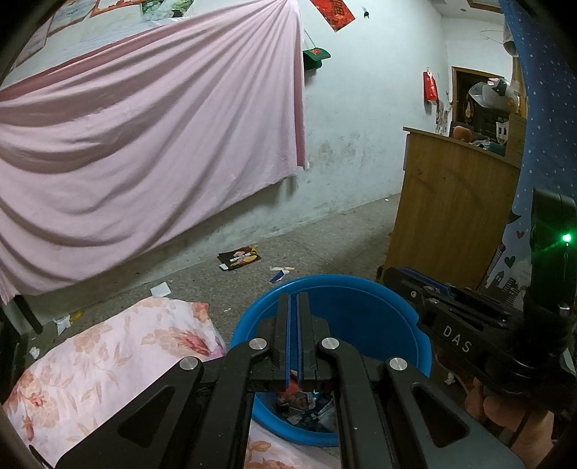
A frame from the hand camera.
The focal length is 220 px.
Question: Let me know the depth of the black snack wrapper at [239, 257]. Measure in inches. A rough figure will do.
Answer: 46 inches

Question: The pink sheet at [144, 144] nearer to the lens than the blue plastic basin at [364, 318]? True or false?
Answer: false

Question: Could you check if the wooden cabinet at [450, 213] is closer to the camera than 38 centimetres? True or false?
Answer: false

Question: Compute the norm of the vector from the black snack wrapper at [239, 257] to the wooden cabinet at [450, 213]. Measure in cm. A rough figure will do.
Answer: 101 centimetres

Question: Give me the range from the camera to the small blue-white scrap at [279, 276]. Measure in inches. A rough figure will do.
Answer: 42 inches

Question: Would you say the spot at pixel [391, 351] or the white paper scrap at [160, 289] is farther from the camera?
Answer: the white paper scrap at [160, 289]

